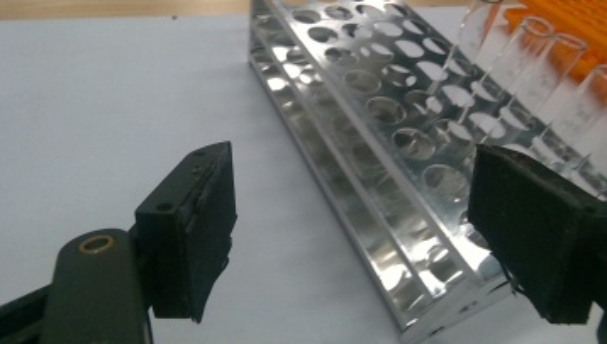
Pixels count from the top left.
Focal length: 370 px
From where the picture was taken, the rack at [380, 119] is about 17cm away.
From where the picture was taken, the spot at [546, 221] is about 7cm away.
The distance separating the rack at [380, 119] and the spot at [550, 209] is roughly 10cm.
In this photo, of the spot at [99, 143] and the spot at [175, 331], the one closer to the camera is the spot at [175, 331].
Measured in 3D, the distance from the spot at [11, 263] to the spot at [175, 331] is 9cm.
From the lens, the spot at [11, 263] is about 18cm away.
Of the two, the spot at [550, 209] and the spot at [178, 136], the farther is the spot at [178, 136].
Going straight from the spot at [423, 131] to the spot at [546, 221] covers 10cm.
